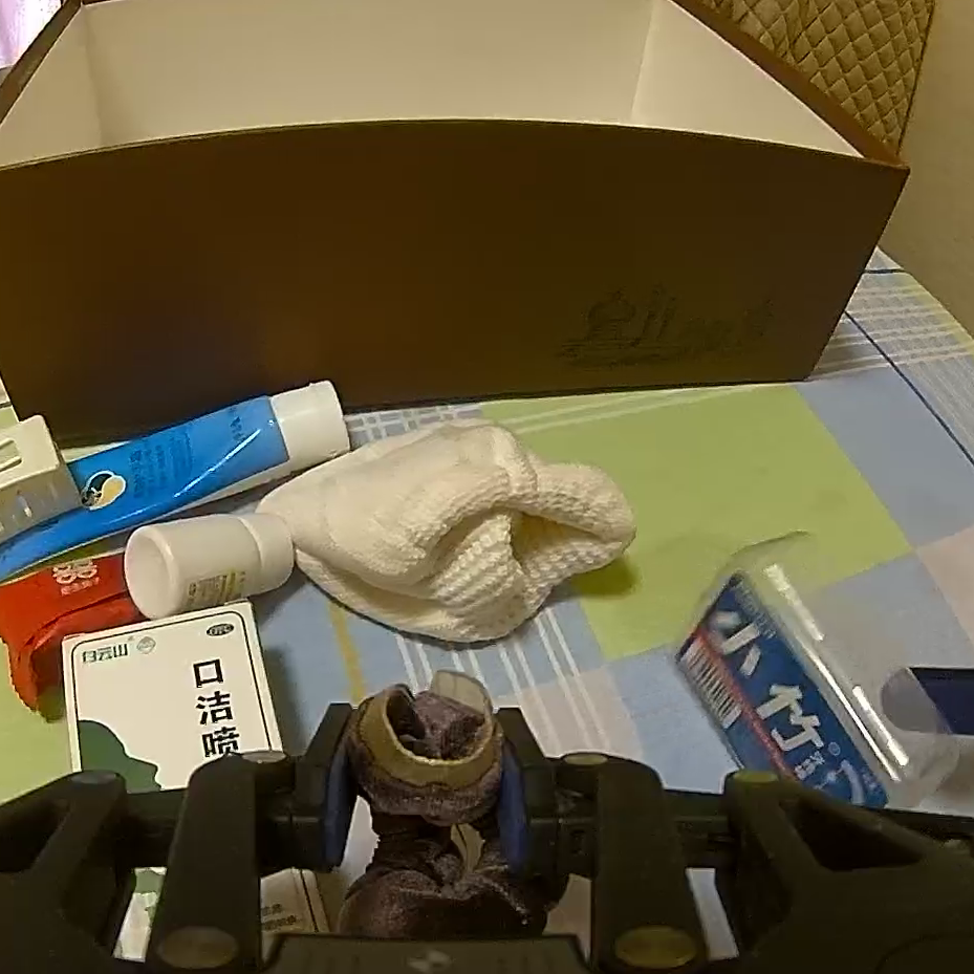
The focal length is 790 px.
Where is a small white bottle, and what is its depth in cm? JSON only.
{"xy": [207, 562], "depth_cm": 21.1}
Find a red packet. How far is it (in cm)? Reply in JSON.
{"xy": [52, 603], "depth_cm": 21.2}
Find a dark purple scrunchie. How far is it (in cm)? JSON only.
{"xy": [418, 732], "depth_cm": 13.1}
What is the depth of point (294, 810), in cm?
10.1
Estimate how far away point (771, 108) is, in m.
0.31
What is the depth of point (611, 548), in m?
0.23
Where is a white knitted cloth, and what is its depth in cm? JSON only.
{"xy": [470, 525], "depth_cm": 21.3}
